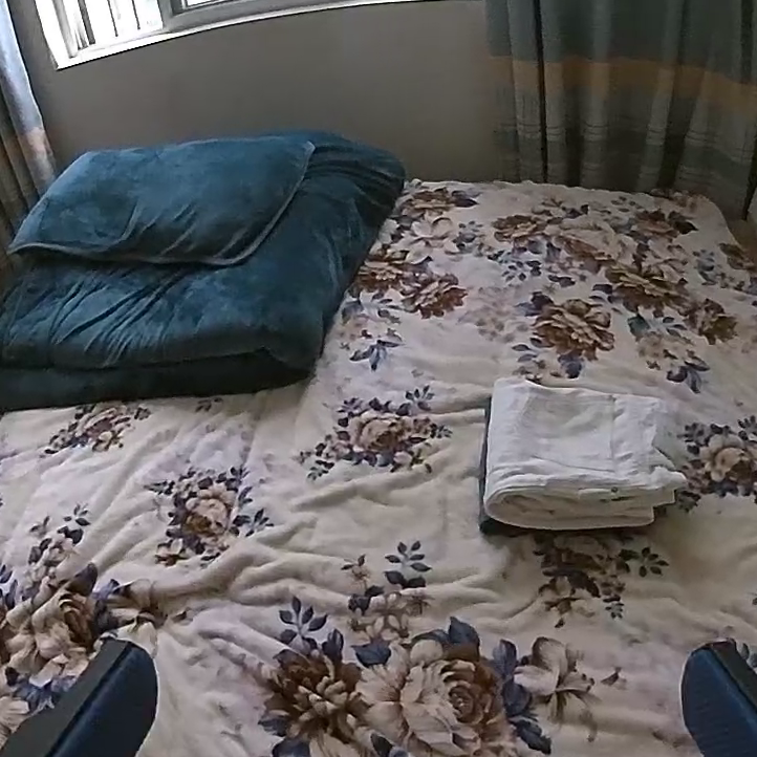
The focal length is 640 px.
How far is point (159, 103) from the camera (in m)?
1.800
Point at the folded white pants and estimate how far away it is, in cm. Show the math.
Location: (578, 455)
Opposite edges: (486, 450), (679, 469)
Apparent size = √((679 − 486)² + (469 − 450)²) = 194 px
Physical size ≈ 27.6 cm
Depth = focal length × physical size ÷ apparent size = 640 × 27.6 ÷ 194 = 91.1 cm
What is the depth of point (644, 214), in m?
1.490
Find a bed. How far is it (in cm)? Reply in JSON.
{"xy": [243, 540], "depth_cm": 92.9}
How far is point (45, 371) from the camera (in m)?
1.192
